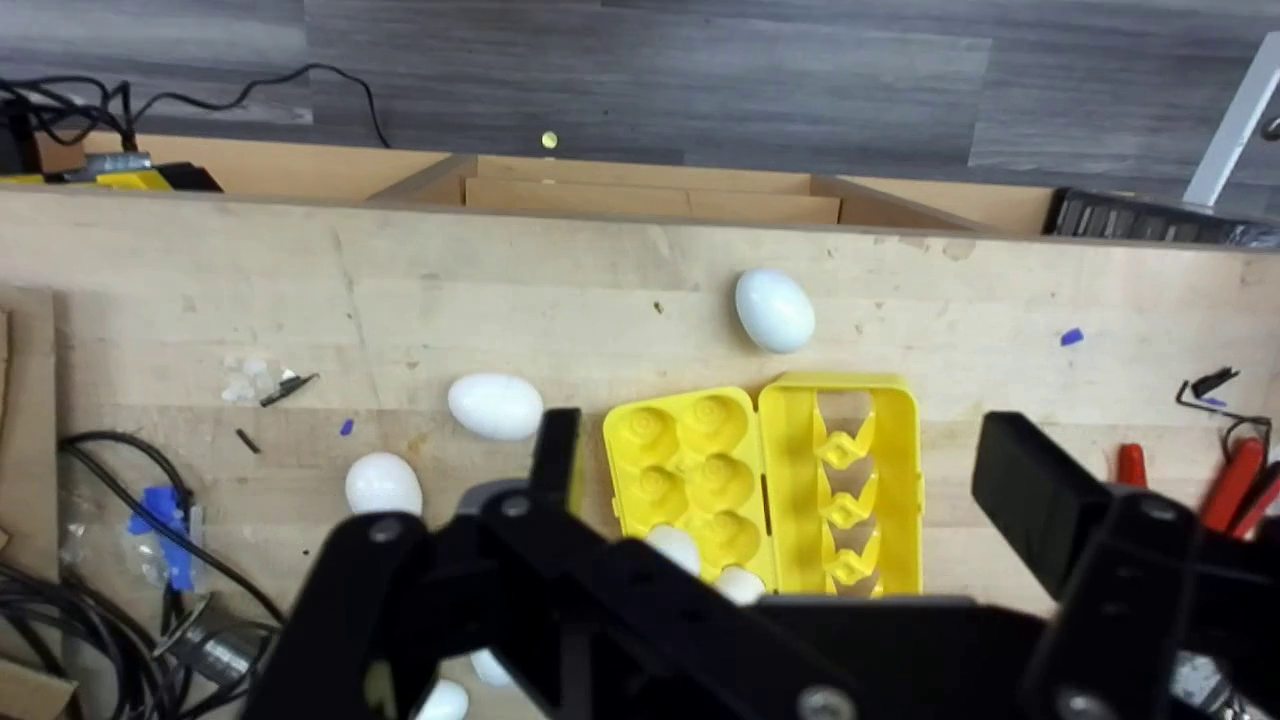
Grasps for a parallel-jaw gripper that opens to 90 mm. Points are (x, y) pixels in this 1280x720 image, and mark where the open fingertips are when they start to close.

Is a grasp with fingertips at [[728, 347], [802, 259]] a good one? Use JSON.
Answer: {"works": true}

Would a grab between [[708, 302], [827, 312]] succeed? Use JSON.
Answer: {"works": true}

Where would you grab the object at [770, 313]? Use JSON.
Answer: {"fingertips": [[733, 342], [803, 269]]}

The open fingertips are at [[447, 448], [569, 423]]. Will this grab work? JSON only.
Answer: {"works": false, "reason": "slips"}

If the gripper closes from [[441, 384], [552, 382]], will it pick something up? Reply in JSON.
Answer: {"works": true}

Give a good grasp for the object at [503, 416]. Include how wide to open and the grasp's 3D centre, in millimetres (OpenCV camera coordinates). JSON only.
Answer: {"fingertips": [[483, 443], [511, 346]], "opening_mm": 74, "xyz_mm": [-100, 23, 501]}

